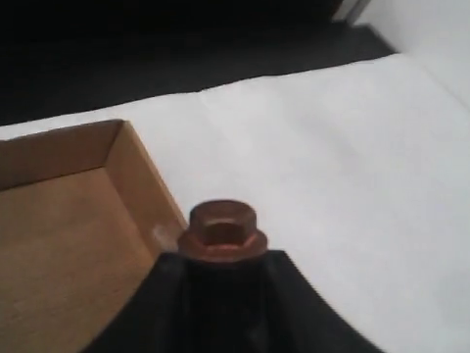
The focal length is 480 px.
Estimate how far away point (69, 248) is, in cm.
28.9
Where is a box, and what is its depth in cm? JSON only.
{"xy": [31, 243], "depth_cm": 28.1}
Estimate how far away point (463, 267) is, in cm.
40.4
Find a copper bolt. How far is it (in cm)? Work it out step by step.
Pixel: (222, 233)
Edge pixels: (184, 231), (260, 231)
Size in pixels = 260 - 184 = 76 px
Actual size: about 1.7 cm
Depth = focal length * actual size / size in pixels = 480 * 1.7 / 76 = 10.7 cm
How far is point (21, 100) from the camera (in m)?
0.343
